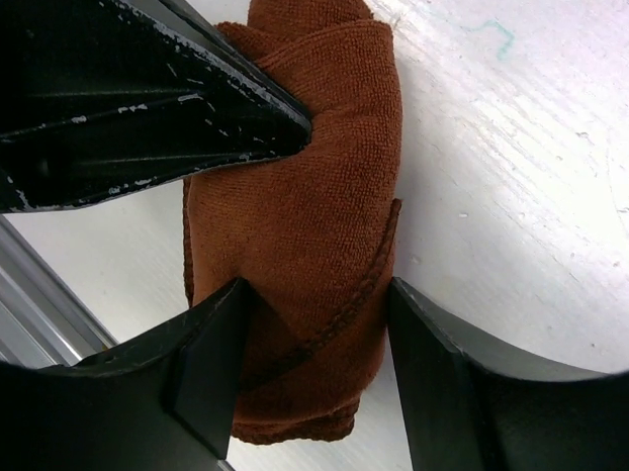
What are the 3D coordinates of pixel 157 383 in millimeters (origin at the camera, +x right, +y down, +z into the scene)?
(-26, 25, 67)

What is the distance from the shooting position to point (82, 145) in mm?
106

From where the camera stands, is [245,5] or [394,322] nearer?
[394,322]

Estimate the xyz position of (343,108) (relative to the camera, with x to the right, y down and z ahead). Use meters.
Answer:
(0.009, -0.039, 0.123)

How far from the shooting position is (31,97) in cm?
9.3

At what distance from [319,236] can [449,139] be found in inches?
2.57

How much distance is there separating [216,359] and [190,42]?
78 mm

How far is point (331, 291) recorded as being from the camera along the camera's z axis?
0.129 meters

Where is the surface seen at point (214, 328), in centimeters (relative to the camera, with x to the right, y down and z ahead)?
(-2.5, 2.4, 10.0)

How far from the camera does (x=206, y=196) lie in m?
0.136

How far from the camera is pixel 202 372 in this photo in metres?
0.091

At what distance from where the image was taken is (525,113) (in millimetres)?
140

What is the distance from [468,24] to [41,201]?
0.486ft

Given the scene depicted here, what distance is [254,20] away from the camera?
0.422ft

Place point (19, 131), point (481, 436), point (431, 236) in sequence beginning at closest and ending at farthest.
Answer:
point (481, 436)
point (19, 131)
point (431, 236)

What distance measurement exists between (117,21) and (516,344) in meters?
0.164

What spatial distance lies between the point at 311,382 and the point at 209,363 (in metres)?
0.049

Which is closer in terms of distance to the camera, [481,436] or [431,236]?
[481,436]

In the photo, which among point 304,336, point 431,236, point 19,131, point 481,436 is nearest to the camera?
point 481,436

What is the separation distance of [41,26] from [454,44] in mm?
127

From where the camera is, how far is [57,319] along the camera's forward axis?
0.229 meters

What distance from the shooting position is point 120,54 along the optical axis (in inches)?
3.58
